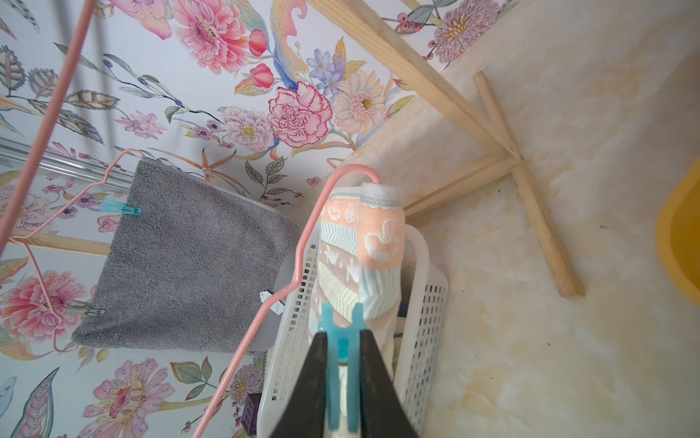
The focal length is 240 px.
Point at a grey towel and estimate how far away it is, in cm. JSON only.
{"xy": [195, 257], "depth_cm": 51.5}
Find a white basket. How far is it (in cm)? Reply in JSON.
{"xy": [288, 361], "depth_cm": 40.7}
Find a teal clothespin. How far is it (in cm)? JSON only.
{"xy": [120, 206], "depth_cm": 43.0}
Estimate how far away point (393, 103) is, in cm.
46.5
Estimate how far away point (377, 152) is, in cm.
50.0
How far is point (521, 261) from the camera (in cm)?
25.1
